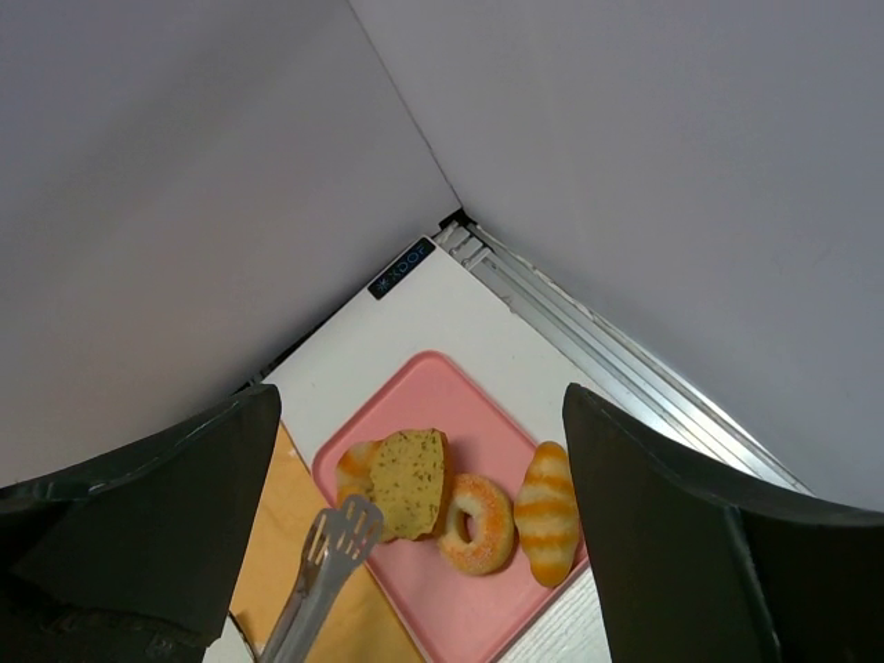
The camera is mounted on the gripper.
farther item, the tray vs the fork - the tray
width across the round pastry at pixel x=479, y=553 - 6.8 centimetres
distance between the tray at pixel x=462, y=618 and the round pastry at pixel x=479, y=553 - 7.2 centimetres
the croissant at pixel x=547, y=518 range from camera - 50.0 centimetres
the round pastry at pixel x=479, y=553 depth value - 51.6 centimetres
